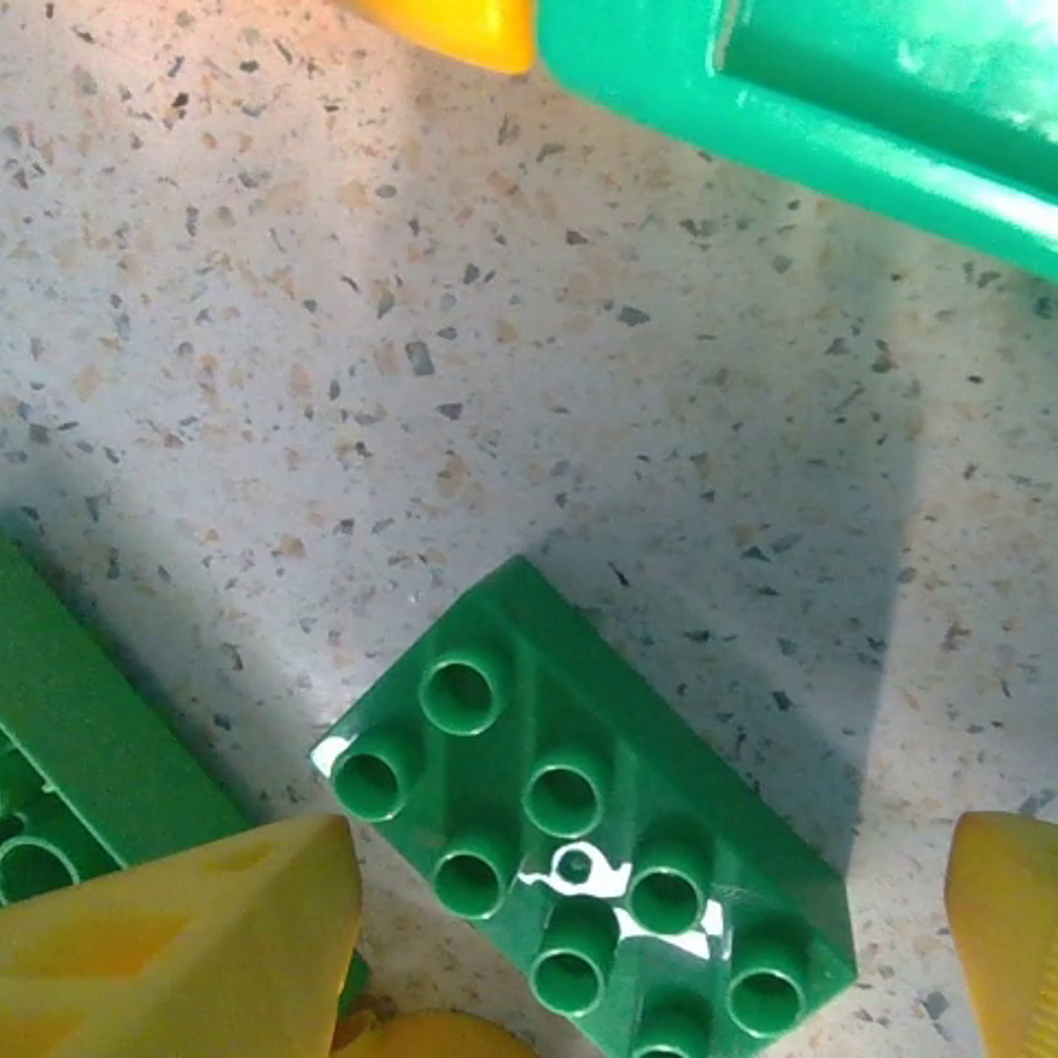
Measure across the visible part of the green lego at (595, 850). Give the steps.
Physical size ≈ 3.5 cm
Edge pixels: (499, 947), (704, 742)
Apparent size = √((704 − 499)² + (947 − 742)²) = 290 px
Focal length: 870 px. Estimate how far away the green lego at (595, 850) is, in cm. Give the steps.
Distance = focal length × physical size / apparent size = 870 × 3.5 / 290 = 10.5 cm
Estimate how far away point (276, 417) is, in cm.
11.6
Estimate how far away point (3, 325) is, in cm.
12.0
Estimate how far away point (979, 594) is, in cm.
10.7
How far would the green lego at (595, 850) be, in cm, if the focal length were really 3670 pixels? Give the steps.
Distance = focal length × physical size / apparent size = 3670 × 3.5 / 290 = 44.3 cm
